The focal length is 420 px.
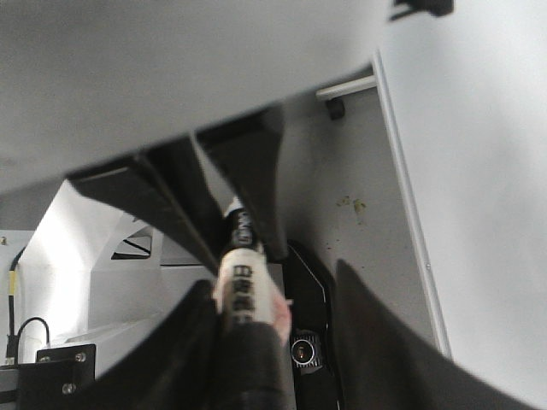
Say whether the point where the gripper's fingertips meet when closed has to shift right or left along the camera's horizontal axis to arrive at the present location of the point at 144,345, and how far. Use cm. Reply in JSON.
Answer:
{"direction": "left", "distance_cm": 2.7}

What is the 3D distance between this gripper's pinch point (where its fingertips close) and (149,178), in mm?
53

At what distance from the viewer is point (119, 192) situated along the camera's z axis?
12.3cm

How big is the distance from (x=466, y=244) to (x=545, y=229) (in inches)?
3.07

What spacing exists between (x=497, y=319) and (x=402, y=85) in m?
0.24

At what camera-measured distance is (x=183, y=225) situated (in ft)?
0.46

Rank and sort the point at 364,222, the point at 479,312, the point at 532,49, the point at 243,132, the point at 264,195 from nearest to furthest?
the point at 243,132
the point at 264,195
the point at 532,49
the point at 479,312
the point at 364,222

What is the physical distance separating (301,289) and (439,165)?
669mm

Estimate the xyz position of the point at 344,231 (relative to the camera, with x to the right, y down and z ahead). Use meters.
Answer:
(0.197, 0.097, 1.132)

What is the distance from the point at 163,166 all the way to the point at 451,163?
308 millimetres

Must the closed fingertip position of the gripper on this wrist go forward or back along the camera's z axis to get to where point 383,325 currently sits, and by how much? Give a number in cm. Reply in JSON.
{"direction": "back", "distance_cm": 3.1}

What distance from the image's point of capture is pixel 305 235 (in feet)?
3.82

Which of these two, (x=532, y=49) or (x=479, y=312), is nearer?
(x=532, y=49)

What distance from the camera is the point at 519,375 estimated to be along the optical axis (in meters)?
0.30

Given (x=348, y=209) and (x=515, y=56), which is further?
(x=348, y=209)

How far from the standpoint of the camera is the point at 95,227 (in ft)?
1.68

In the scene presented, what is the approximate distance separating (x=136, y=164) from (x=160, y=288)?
55.5 centimetres

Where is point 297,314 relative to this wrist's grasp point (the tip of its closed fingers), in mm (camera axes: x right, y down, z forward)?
(58, 246, 865)

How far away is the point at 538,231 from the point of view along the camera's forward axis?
0.28 metres

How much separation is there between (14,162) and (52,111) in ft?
0.04

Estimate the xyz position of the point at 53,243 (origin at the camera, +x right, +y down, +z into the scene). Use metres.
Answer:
(-0.279, 0.062, 0.546)

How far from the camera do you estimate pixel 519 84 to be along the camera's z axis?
0.979ft

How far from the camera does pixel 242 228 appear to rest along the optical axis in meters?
0.16

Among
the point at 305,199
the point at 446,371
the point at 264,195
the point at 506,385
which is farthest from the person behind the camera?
the point at 305,199

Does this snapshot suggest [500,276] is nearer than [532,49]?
No

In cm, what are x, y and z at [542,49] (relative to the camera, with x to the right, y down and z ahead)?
(17.9, -9.7, 28.0)

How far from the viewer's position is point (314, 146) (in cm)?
123.1
